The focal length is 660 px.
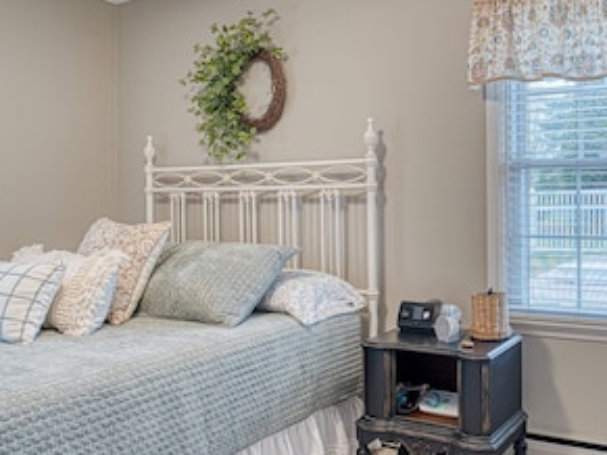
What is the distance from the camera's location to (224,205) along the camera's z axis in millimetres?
3845

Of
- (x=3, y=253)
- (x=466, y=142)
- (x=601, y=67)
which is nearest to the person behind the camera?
(x=601, y=67)

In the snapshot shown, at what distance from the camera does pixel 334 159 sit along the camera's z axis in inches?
131

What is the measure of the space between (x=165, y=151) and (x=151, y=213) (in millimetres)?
380

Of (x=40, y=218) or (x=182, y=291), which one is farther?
(x=40, y=218)

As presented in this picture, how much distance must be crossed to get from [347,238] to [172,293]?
0.88m

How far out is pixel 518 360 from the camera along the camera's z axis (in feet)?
8.68

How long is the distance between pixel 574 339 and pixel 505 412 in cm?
44

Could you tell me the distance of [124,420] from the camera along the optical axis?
6.87ft

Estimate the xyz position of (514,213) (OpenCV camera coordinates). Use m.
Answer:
(0.92, -0.06, 2.78)

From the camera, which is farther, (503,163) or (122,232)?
(122,232)

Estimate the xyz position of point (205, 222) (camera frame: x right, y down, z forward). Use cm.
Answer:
(-52, -4, 389)

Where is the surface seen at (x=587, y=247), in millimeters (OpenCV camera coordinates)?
(1180, 86, 2591)

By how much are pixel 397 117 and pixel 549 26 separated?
0.85m

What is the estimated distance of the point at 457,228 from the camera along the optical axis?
9.65 ft

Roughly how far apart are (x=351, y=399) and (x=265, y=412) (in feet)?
1.99

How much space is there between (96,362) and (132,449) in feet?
0.98

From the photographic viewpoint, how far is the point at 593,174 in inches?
101

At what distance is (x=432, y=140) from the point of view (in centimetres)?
300

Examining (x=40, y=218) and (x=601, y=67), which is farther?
(x=40, y=218)

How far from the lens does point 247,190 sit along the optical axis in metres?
3.64

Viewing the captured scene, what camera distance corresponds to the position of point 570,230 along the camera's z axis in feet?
8.64

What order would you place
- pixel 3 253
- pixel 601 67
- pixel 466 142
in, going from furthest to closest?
pixel 3 253, pixel 466 142, pixel 601 67
